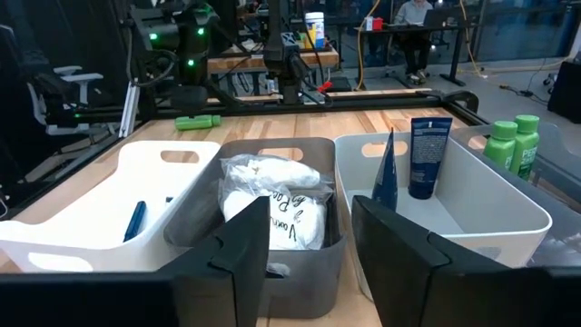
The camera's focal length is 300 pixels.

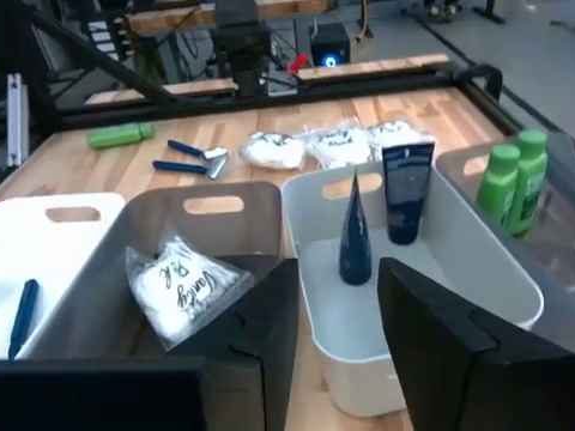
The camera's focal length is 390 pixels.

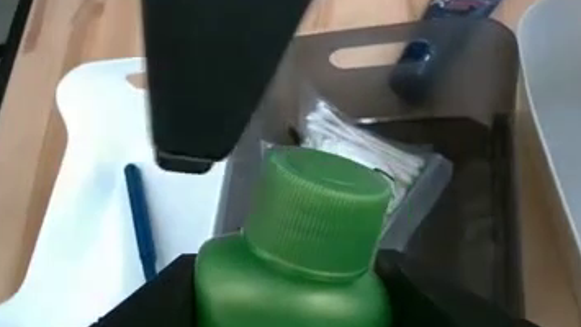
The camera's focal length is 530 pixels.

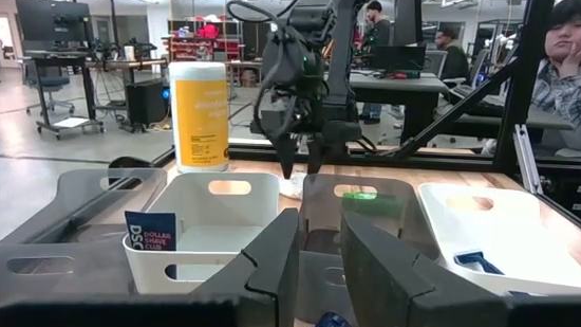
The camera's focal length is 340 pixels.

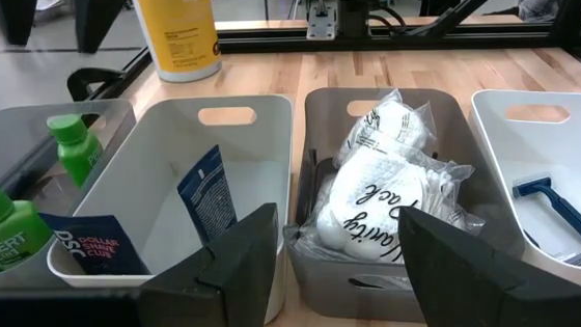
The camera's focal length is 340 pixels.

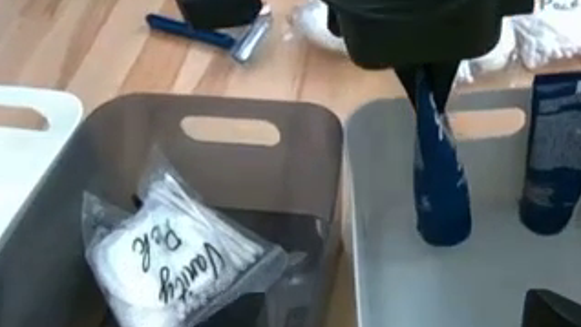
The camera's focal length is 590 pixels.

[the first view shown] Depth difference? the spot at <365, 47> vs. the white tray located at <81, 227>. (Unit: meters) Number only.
3.73
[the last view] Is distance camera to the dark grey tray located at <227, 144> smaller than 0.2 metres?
Nope.
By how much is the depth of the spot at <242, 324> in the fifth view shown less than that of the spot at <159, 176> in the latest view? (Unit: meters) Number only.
0.28
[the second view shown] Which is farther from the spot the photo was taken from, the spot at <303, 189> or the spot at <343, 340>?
spot at <303, 189>
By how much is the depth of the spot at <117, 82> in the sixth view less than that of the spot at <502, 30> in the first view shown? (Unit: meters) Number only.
3.79
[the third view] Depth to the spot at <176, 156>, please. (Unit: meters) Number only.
0.07
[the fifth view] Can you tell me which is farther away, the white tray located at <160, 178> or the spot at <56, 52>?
spot at <56, 52>
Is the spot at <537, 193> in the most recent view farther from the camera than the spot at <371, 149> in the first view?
Nope.
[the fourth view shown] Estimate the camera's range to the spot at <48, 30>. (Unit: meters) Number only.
3.08
